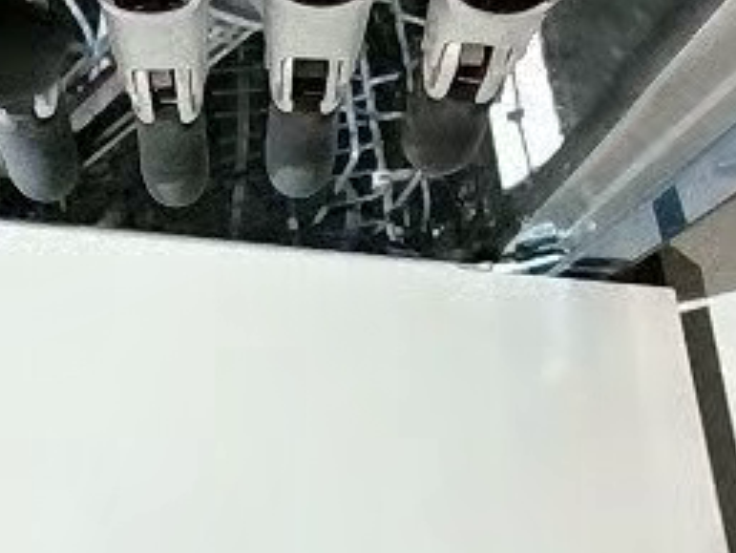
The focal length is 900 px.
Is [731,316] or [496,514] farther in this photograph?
[731,316]

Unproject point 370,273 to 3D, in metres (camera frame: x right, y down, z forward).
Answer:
(0.001, -0.001, 0.475)

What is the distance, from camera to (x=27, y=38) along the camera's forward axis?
0.203ft

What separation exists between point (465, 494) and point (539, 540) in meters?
0.061

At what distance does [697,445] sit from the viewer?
62.9 cm

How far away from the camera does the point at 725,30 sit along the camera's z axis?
38.9 centimetres

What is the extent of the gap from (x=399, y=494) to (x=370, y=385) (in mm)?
55

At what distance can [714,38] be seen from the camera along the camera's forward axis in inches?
15.52

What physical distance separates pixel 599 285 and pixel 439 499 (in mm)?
208

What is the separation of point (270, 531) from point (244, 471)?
0.029 m

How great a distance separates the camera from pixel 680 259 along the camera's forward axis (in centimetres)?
73.6

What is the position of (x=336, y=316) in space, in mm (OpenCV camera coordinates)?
(-15, 19, 449)

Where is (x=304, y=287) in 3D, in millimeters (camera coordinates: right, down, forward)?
(-30, 5, 440)

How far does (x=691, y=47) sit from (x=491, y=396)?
0.191m

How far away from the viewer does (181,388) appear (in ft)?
1.233

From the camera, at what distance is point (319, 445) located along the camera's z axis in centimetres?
41.7

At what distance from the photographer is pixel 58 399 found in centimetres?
34.1

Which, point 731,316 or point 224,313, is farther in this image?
point 731,316

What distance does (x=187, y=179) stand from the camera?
196mm
